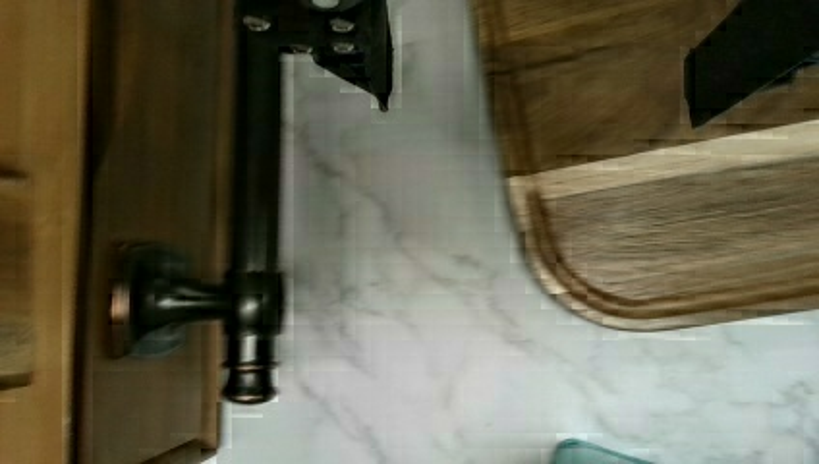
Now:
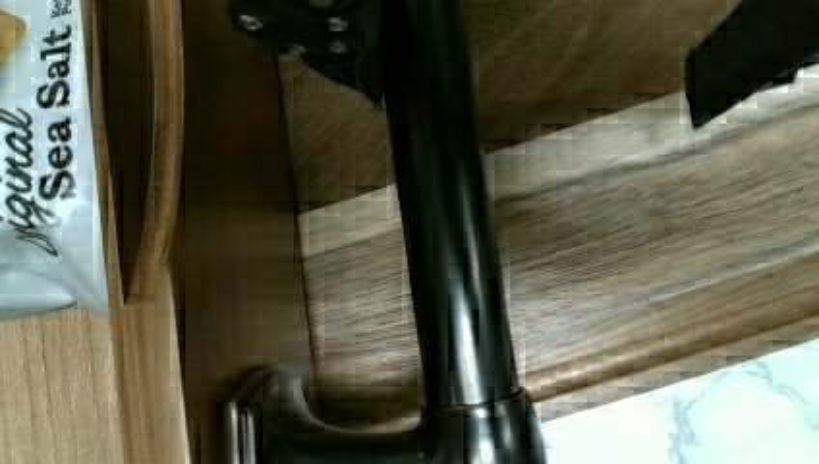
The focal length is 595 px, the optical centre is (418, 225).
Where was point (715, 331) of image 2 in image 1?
out of view
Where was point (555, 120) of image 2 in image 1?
[775, 120]
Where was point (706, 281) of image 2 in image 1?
out of view
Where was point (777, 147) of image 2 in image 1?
out of view
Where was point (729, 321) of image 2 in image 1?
out of view
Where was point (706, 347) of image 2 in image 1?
out of view
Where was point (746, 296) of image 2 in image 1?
out of view
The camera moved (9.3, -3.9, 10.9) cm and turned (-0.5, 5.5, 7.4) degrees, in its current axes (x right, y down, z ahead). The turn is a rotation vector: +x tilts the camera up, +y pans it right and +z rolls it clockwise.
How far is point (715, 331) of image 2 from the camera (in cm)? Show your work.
Match in image 1: out of view, so can't triangulate
Estimated depth ≈ 19.6 cm
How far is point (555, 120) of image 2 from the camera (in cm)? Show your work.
Match in image 1: (775, 120)
Lens distortion: small
Corrected for the turn = (775, 120) rotated by (0.5, -5.5, -7.4) degrees = (686, 81)
Disparity in x = 686 − 555 = 131 px
Pixels from centre = 686 − 418 = 268 px
Depth = (focal length × move right − pixels from centre × move ahead) ÷ disparity = (595 × 9.3 − 268 × 10.9) ÷ 131 = (5533.5 − 2921.2) ÷ 131 = 2612.3 ÷ 131 = 19.9 cm
